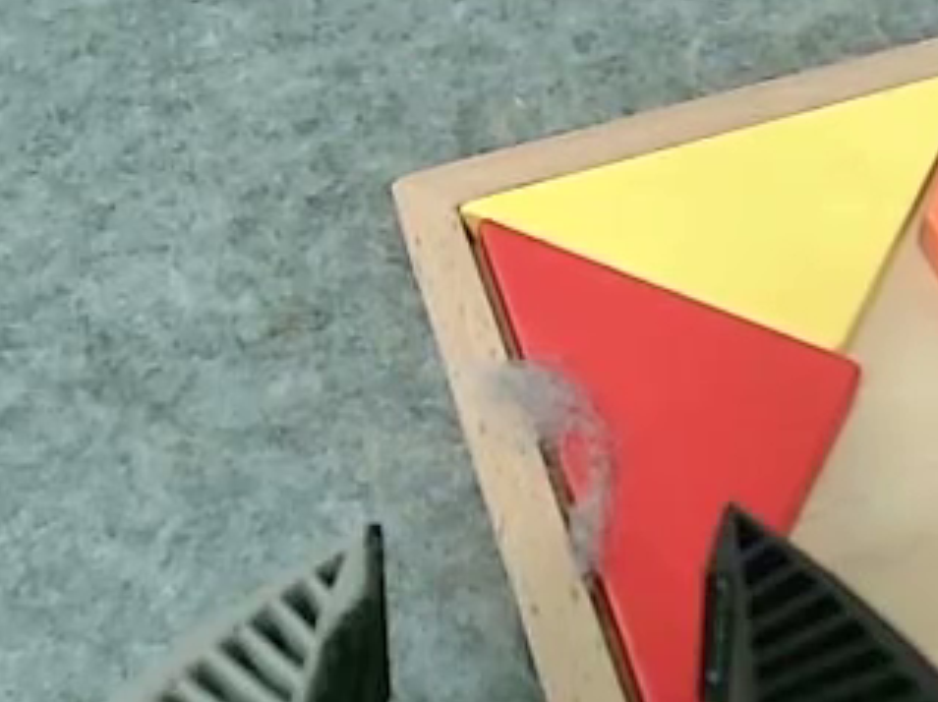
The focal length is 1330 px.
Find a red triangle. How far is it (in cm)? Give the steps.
Location: (721, 411)
Endpoints: (615, 477), (854, 393)
Apparent size = √((854 − 615)² + (477 − 393)²) = 253 px
Physical size ≈ 3.9 cm
Depth = focal length × physical size / apparent size = 1330 × 3.9 / 253 = 20.5 cm
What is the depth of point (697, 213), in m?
0.225
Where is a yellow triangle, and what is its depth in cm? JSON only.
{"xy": [771, 219], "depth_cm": 22.3}
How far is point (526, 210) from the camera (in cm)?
22.8
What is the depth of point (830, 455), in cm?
20.4
